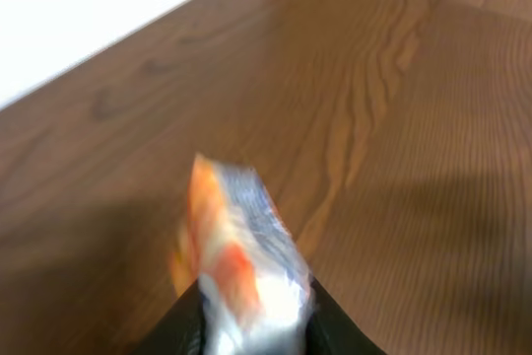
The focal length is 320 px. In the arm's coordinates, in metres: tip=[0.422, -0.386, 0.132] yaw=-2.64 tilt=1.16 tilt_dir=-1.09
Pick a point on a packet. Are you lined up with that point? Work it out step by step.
Packet: pixel (266, 315)
Going straight down, the gripper lands at: (250, 291)
Gap right in the image ≈ 0.004 m
Gap up in the image ≈ -0.012 m
Image right, in the arm's axes = (cos(yaw), sin(yaw)) = (cos(-2.64), sin(-2.64)) = (-0.877, -0.481)
Image up, in the arm's axes = (-sin(yaw), cos(yaw)) = (0.481, -0.877)
Move = gap right × image right + gap up × image up = 0.004 × (-0.877, -0.481) + (-0.012) × (0.481, -0.877) = (-0.009, 0.009) m
Target = tip + move = (0.422, -0.386) + (-0.009, 0.009) = (0.413, -0.377) m
Length of the move = √((-0.009)² + 0.009²) = 0.013 m
Lined up (within 0.02 m)? 0.013 < 0.02, so yes
